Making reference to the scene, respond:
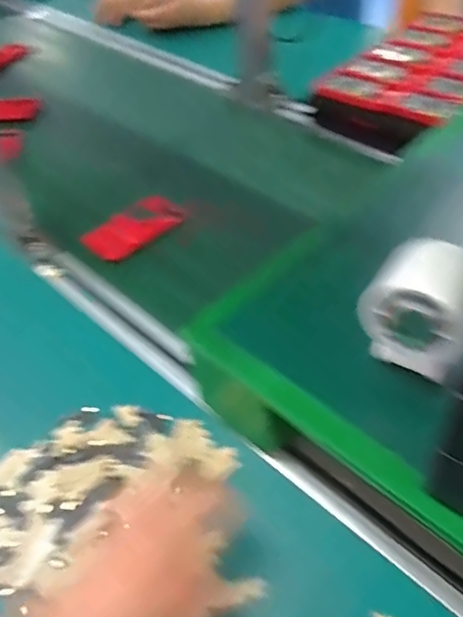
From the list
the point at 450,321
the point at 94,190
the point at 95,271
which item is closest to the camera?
the point at 450,321

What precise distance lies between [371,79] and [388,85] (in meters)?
0.03

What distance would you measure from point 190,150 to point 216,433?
33.75 inches

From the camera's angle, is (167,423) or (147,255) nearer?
(167,423)

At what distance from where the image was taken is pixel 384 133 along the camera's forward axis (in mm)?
800

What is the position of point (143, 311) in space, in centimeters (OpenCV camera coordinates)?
(-12.1, 0.4, 78.7)

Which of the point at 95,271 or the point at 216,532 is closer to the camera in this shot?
the point at 216,532

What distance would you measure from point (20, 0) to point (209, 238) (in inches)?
45.10

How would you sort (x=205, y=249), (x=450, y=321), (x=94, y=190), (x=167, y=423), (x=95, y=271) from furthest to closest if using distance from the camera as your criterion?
1. (x=94, y=190)
2. (x=205, y=249)
3. (x=95, y=271)
4. (x=167, y=423)
5. (x=450, y=321)

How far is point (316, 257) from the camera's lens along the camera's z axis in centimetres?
48.6

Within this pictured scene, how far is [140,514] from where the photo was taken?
475 mm

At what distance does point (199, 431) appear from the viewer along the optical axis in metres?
0.52

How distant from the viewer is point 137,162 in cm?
118.8

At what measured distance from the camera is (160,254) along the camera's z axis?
0.74 meters

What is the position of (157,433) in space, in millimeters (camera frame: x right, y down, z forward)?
(-67, 114, 516)

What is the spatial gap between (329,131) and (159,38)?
50.9 centimetres

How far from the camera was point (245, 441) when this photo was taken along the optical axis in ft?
1.65

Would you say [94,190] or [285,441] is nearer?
[285,441]

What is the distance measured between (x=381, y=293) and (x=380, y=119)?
1.677 ft

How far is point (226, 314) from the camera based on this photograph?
466 millimetres

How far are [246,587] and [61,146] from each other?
32.94 inches

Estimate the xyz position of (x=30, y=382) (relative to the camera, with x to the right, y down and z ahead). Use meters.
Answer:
(-0.331, 0.122, 0.937)

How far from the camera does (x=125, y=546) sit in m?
0.46
